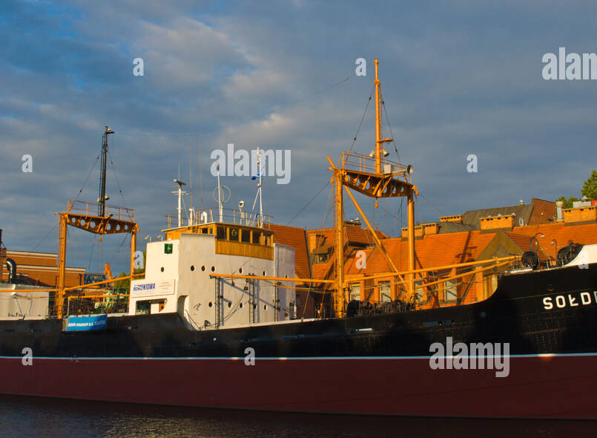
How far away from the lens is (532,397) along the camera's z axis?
21.3 meters

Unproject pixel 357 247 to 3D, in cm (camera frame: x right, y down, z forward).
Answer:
(451, 221, 5400)

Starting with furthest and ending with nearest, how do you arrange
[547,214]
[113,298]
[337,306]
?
[547,214] > [113,298] > [337,306]

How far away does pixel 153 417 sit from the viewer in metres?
24.5

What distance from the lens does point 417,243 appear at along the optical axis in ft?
154

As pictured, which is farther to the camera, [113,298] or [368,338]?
[113,298]

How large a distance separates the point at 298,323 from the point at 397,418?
176 inches

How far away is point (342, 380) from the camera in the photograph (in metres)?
23.3

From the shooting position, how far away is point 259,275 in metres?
29.5

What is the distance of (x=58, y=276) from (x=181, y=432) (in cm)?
1623

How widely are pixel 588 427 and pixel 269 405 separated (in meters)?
10.3

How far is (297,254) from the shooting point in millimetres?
51965

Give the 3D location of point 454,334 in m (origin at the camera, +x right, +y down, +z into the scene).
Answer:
(4.81, 3.56, 21.77)

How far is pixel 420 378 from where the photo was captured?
2221cm

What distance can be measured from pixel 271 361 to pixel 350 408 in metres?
3.20

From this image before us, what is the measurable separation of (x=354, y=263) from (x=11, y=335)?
2433cm

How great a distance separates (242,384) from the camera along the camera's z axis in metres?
25.1

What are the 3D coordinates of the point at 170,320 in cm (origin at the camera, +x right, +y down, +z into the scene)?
(-509, 401, 2704)

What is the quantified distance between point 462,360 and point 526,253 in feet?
12.6

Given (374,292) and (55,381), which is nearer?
(55,381)

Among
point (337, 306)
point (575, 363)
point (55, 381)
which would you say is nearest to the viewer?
point (575, 363)

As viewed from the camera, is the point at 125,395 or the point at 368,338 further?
the point at 125,395

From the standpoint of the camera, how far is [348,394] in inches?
914
